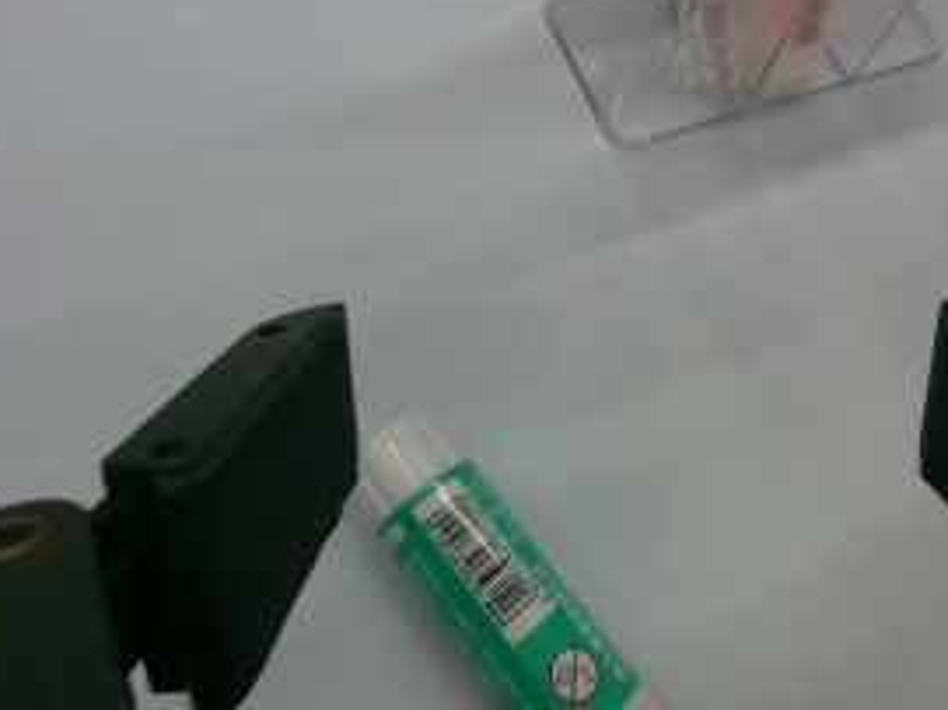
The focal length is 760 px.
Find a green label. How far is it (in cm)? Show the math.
Position in the image: (533, 638)
Opposite edges: (459, 645), (554, 573)
Size in pixels = √((554 - 459)² + (645 - 573)²) = 119 px
Physical size ≈ 2.2 cm
Depth = focal length × physical size / size in pixels = 760 × 2.2 / 119 = 14.1 cm
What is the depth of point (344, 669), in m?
0.157
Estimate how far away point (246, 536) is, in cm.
7.1
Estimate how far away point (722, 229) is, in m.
0.215
